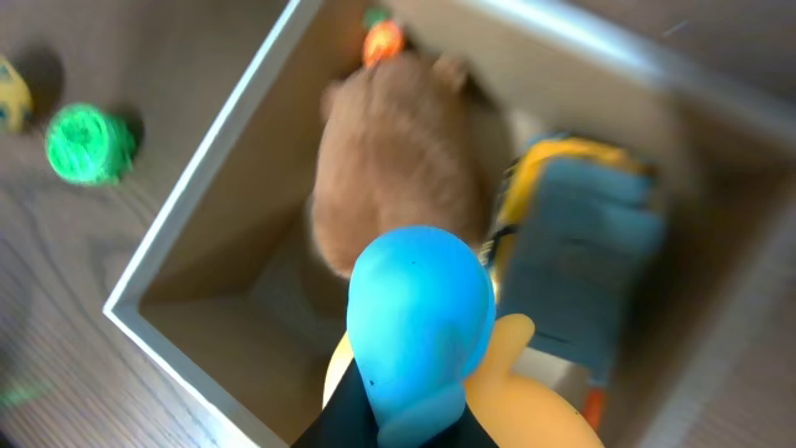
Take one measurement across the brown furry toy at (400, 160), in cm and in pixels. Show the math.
Real size: about 6.9 cm
Edges: (316, 174), (470, 149)
Apparent size = sqrt((470 - 316)^2 + (174 - 149)^2) = 156 px
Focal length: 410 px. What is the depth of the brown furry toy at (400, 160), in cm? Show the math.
Depth = focal length * real size / apparent size = 410 * 6.9 / 156 = 18.1 cm
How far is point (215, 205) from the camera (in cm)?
17.6
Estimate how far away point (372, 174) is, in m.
0.169
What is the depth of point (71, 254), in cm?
29.4
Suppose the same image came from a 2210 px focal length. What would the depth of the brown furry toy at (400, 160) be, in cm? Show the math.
Depth = focal length * real size / apparent size = 2210 * 6.9 / 156 = 97.8 cm
